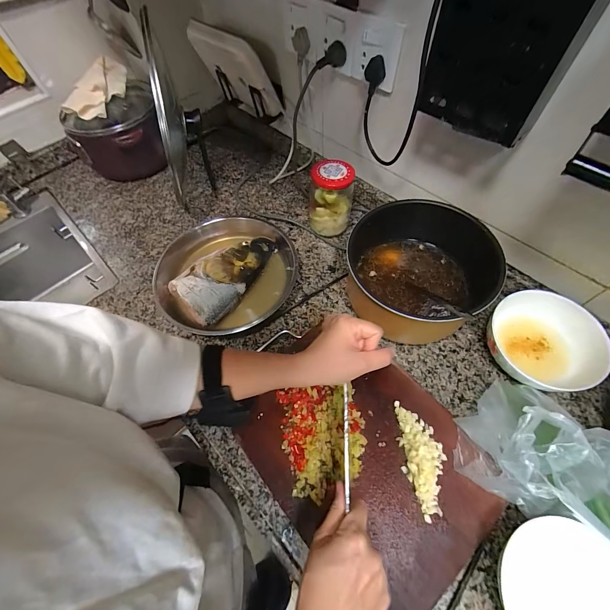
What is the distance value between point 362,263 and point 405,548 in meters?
0.436

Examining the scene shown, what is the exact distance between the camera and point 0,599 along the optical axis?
0.157 meters

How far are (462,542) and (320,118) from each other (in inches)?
30.88

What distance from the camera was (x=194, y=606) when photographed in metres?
0.255

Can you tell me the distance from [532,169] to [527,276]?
190 millimetres

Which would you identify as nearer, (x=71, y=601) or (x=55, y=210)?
(x=71, y=601)

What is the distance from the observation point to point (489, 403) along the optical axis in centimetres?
41.3

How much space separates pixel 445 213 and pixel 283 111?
1.479 feet

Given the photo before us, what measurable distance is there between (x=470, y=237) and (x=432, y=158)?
15.4cm

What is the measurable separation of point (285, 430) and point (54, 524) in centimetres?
28.5

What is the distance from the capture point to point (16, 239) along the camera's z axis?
0.801 meters

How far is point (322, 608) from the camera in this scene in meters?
0.256

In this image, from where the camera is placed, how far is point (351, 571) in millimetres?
268

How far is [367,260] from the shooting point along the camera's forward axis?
0.571 metres

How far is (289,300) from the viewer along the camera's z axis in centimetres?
59.1

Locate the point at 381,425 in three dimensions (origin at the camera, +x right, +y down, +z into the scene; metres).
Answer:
(0.114, 0.180, 0.441)

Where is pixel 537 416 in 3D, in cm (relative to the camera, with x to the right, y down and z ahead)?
(27.0, 12.9, 34.5)

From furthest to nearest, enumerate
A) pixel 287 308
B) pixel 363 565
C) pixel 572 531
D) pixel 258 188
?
pixel 258 188 > pixel 287 308 > pixel 572 531 > pixel 363 565

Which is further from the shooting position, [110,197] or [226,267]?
[110,197]

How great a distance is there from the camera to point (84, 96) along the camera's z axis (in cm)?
68.2

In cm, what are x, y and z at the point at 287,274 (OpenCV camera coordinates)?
(-3.6, -6.3, 61.6)

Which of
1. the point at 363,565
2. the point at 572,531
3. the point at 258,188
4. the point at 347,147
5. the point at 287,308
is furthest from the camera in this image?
the point at 258,188
